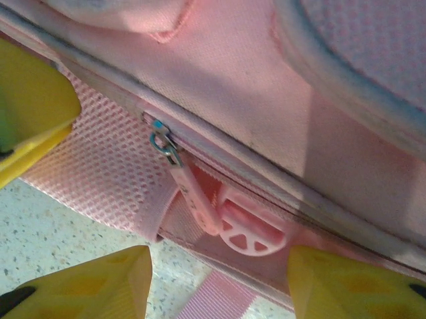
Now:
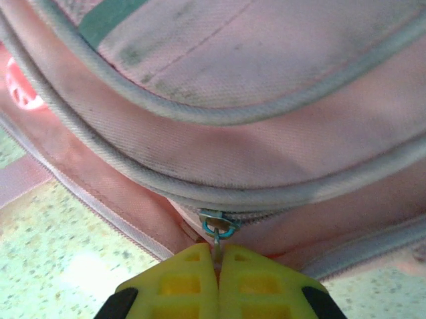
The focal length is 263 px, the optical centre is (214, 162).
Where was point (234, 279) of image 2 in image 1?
on the gripper
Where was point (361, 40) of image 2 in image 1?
out of view
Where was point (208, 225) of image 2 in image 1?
moved
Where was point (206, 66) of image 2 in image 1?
out of view
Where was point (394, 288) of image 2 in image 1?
out of view
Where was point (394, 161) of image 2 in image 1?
out of view
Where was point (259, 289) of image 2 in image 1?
on the gripper
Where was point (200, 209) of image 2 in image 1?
moved
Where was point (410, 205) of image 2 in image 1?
out of view
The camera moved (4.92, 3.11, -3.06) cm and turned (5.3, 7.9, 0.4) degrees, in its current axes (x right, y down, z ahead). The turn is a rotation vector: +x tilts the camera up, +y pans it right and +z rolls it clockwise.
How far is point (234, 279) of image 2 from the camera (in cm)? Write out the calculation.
Same point in image 1: it moves with the camera, so can't triangulate
Estimated depth ≈ 6.8 cm
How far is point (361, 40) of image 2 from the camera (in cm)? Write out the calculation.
Same point in image 1: out of view, so can't triangulate
Estimated depth ≈ 7.8 cm
